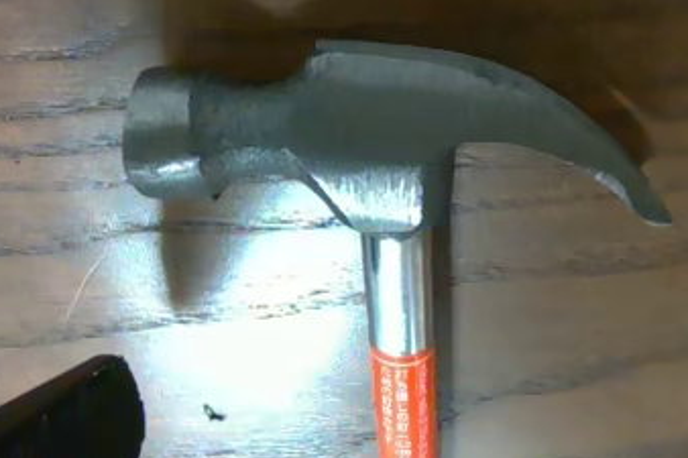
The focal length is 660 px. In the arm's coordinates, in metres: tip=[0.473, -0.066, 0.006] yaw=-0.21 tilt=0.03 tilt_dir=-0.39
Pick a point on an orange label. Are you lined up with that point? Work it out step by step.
Orange label: pixel (399, 373)
Going straight down, the gripper lands at: (435, 387)
Gap right in the image ≈ -0.005 m
Gap up in the image ≈ 0.003 m
Image right, in the arm's axes = (cos(yaw), sin(yaw)) = (cos(-0.21), sin(-0.21)) = (0.978, -0.208)
Image up, in the arm's axes = (-sin(yaw), cos(yaw)) = (0.208, 0.978)
Move = gap right × image right + gap up × image up = -0.005 × (0.978, -0.208) + 0.003 × (0.208, 0.978) = (-0.004, 0.004) m
Goal = tip + move = (0.473, -0.066) + (-0.004, 0.004) = (0.469, -0.062) m
Length of the move = √((-0.004)² + 0.004²) = 0.006 m
Lined up (within 0.02 m)? 0.006 < 0.02, so yes
